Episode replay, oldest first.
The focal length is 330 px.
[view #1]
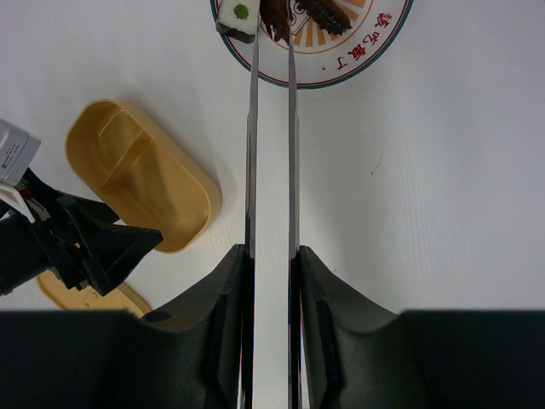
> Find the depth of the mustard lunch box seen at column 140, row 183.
Roughly 0.414 metres from the viewpoint.
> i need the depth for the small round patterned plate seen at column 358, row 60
0.327 metres.
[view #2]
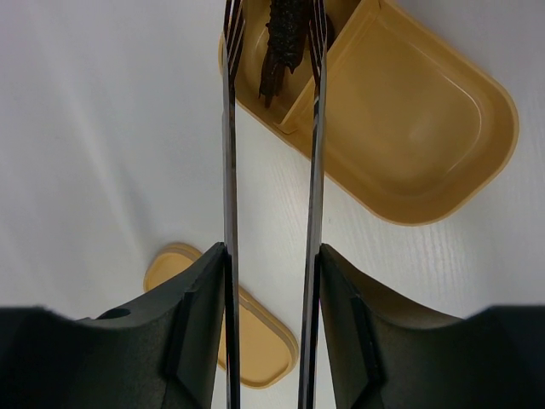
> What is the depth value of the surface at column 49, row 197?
It's about 0.389 metres away.
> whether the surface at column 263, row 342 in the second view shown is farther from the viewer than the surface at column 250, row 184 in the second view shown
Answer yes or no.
Yes.
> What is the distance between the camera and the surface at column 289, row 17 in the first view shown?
Looks like 0.342 metres.
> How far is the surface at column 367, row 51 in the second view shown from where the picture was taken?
That's 0.228 metres.
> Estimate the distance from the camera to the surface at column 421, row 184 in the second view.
Approximately 0.244 metres.
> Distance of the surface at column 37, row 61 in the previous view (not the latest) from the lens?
Roughly 0.408 metres from the viewpoint.
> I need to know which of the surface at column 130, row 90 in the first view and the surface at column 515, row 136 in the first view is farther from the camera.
The surface at column 130, row 90 in the first view, it's more distant.
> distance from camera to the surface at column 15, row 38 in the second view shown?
About 0.328 metres.
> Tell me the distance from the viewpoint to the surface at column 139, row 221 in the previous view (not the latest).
Its depth is about 0.411 metres.
